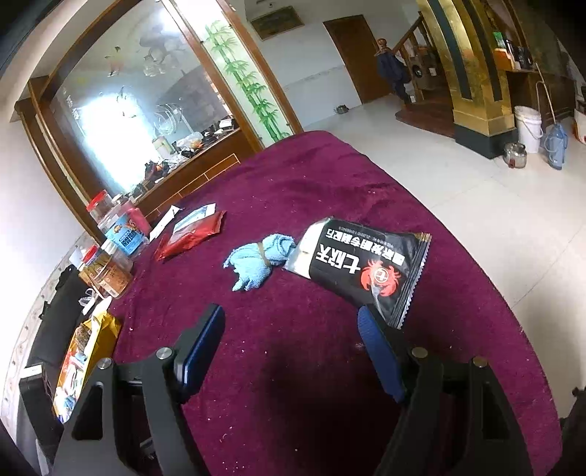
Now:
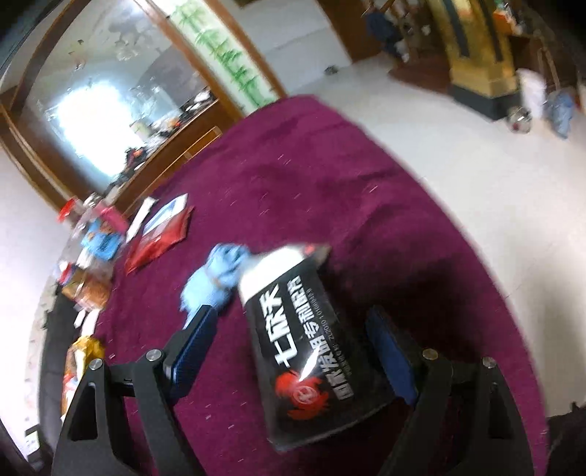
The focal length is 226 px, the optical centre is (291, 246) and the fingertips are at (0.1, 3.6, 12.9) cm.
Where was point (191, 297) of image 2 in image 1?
[239, 263]
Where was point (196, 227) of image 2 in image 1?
[229, 225]
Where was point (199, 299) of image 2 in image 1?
[246, 267]
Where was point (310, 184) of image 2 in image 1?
[330, 192]
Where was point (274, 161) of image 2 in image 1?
[301, 178]
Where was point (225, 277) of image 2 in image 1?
[270, 251]
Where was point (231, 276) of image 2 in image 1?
[276, 251]
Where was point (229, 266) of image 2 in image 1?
[274, 243]
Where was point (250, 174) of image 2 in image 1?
[281, 186]
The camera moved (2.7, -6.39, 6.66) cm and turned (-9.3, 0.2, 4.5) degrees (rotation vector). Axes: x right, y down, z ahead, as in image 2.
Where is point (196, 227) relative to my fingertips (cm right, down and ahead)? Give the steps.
Same point in image 1: (229, 225)
Lens distortion: small
With the camera's turn undone = (229, 225) rotated by (9.3, -0.2, -4.5) degrees = (223, 192)
Disparity in y = 192 − 227 = -35 px
Pixels from centre = 192 − 246 = -54 px
Depth = (focal length × move down − pixels from centre × move ahead) ÷ disparity = (226 × (-6.39) − (-54) × 6.66) ÷ (-35) = (-1444.14 − (-359.64)) ÷ (-35) = -1084.5 ÷ (-35) = 31.0 cm
Right of the camera ≈ -14.1 cm
Down from the camera ≈ -2.8 cm
Offset = (right, down, depth) − fingertips = (-14.1, -2.8, 31.0) − (0.1, 3.6, 12.9) = (-14.2, -6.4, 18.1) cm
Between the fingers? no
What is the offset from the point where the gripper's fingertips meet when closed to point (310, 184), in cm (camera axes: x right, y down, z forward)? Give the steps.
Same point in image 1: (330, 192)
Lens distortion: small
With the camera's turn undone = (330, 192) rotated by (9.3, -0.2, -4.5) degrees = (325, 148)
Disparity in y = 148 − 184 = -36 px
Pixels from centre = 148 − 246 = -98 px
Depth = (focal length × move down − pixels from centre × move ahead) ÷ disparity = (226 × (-6.39) − (-98) × 6.66) ÷ (-36) = (-1444.14 − (-652.68)) ÷ (-36) = -791.46 ÷ (-36) = 22.0 cm
Right of the camera ≈ 1.8 cm
Down from the camera ≈ -6.2 cm
Offset = (right, down, depth) − fingertips = (1.8, -6.2, 22.0) − (0.1, 3.6, 12.9) = (1.7, -9.8, 9.1) cm
Between the fingers? no
